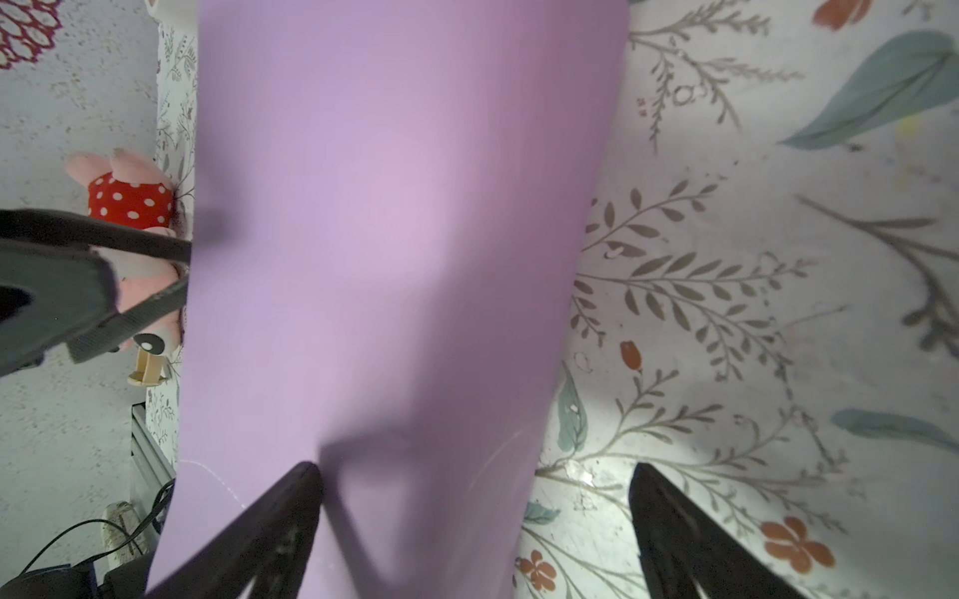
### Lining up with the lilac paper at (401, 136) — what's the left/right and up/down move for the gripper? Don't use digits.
left: two centimetres and up: eight centimetres

